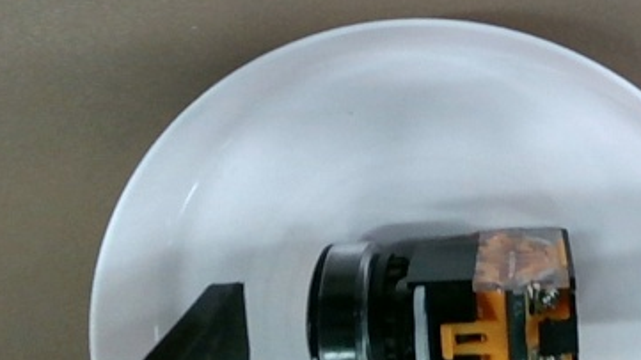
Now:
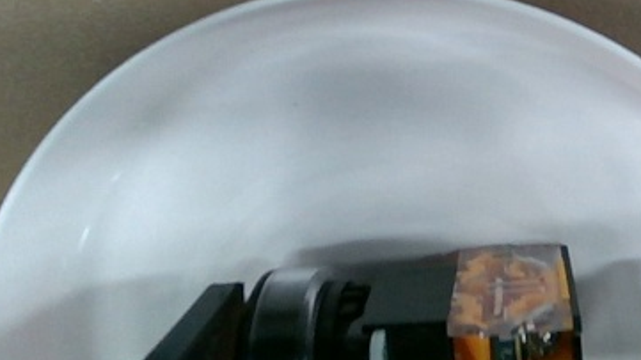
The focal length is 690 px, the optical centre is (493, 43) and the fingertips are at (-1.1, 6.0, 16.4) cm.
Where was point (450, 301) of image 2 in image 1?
[474, 267]
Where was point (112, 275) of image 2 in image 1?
[202, 246]
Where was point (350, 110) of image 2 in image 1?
[394, 118]
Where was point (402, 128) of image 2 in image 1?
[435, 132]
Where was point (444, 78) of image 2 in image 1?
[469, 93]
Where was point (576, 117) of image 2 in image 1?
[575, 125]
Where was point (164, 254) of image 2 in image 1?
[243, 230]
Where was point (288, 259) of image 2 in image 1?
[344, 236]
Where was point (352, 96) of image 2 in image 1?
[396, 107]
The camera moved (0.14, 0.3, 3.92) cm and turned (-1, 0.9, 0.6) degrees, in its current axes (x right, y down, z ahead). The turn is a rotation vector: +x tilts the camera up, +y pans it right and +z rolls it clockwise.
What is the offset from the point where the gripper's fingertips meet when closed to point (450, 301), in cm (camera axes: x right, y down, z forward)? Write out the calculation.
Same point in image 1: (474, 267)
Lens distortion: small
With the camera's turn undone = (474, 267) rotated by (1, -0.9, -0.6) degrees = (466, 254)
Disparity in y = 254 - 301 = -47 px
Pixels from centre = 254 - 43 = 211 px
Depth = (focal length · move down - pixels from centre · move ahead) / disparity = (690 · 0.3 - 211 · 3.92) / (-47) = (207 - 827.12) / (-47) = -620.12 / (-47) = 13.2 cm
Right of the camera = (x - centre x) · depth / focal length = (450 - 493) · 13.2 / 690 = -0.8 cm
Down from the camera = (y - centre y) · depth / focal length = (301 - 43) · 13.2 / 690 = 4.9 cm
Offset = (right, down, depth) - fingertips = (-0.8, 4.9, 13.2) - (-1.1, 6.0, 16.4) = (0.3, -1.1, -3.2) cm
If I closed now, would that point be between the fingertips? maybe
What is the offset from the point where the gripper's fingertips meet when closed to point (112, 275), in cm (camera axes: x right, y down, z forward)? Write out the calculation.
Same point in image 1: (202, 246)
Lens distortion: small
With the camera's turn undone = (202, 246) rotated by (1, -0.9, -0.6) degrees = (193, 237)
Disparity in x = 193 - 112 = 81 px
Pixels from centre = 193 - 493 = -300 px
Depth = (focal length · move right - pixels from centre · move ahead) / disparity = (690 · 0.14 - (-300) · 3.92) / 81 = (96.6 - (-1176)) / 81 = 1272.6 / 81 = 15.7 cm
Right of the camera = (x - centre x) · depth / focal length = (112 - 493) · 15.7 / 690 = -8.7 cm
Down from the camera = (y - centre y) · depth / focal length = (275 - 43) · 15.7 / 690 = 5.3 cm
Offset = (right, down, depth) - fingertips = (-8.7, 5.3, 15.7) - (-1.1, 6.0, 16.4) = (-7.6, -0.7, -0.7) cm
If I closed now, would that point be between the fingertips? no
